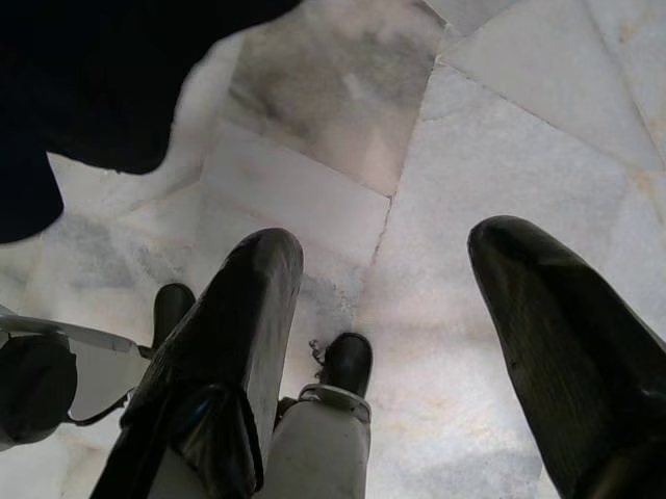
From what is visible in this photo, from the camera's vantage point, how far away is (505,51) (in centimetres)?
64.7

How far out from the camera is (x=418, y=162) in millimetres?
649

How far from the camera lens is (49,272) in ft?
2.245

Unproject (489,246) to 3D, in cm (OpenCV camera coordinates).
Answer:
(3.5, 0.1, 9.3)

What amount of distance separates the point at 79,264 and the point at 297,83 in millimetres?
451

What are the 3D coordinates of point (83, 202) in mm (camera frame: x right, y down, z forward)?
(-398, -67, 683)

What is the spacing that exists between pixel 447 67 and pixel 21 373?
25.42 inches

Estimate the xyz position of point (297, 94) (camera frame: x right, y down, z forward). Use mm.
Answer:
(-54, -235, 666)

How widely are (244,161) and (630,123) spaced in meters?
0.587

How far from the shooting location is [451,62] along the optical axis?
0.651 metres

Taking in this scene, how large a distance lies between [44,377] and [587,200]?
70.0 centimetres

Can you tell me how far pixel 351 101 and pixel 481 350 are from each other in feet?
1.403

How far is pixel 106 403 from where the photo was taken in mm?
433

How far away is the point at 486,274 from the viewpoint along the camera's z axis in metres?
0.093

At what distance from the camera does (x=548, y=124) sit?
25.18 inches

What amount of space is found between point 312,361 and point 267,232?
1.891 feet

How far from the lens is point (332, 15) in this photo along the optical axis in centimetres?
66.7

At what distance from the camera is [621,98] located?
636 mm
